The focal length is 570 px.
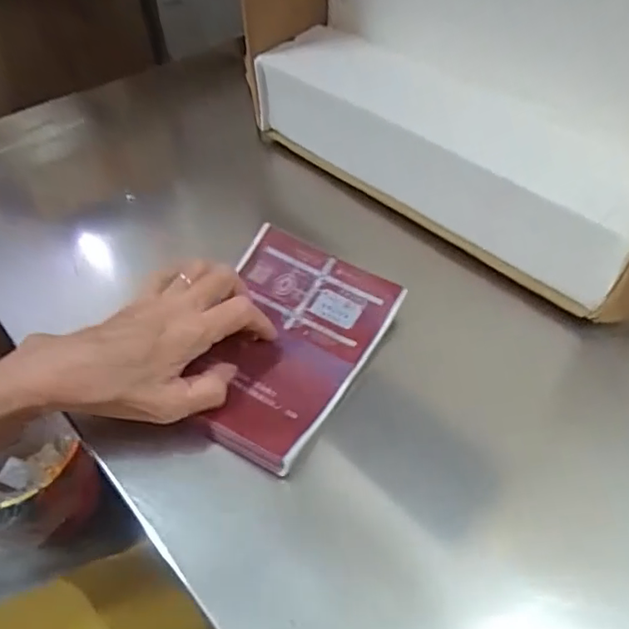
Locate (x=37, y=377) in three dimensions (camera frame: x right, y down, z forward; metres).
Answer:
(-0.157, 0.036, 0.321)

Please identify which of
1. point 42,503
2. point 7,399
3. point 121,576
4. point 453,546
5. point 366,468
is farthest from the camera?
point 42,503

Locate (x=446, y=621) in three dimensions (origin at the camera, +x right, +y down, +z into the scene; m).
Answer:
(0.178, 0.416, 0.765)

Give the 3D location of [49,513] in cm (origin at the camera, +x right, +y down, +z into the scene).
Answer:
(-45.1, 33.9, 96.2)

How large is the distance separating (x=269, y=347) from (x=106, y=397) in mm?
118

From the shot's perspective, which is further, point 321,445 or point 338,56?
point 321,445

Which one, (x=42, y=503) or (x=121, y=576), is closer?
(x=121, y=576)

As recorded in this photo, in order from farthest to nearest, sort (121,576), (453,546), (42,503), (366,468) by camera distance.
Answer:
(42,503), (366,468), (453,546), (121,576)

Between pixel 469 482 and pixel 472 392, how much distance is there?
0.438 feet

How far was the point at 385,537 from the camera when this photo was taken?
0.840 m

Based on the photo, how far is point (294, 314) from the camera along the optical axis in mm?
416

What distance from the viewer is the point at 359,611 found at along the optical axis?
0.822 meters

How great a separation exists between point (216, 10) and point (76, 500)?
2.725ft

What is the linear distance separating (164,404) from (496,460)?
0.546 m

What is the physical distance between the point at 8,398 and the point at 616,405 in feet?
1.455

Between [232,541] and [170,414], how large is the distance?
2.076 feet

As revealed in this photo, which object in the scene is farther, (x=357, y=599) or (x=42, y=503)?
(x=42, y=503)

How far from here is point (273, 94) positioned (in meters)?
0.525

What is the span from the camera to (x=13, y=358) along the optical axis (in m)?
0.336

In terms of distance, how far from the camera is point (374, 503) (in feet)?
2.815

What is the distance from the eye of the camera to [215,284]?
370 millimetres

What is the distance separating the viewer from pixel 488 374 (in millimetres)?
718

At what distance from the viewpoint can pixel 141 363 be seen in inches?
13.04
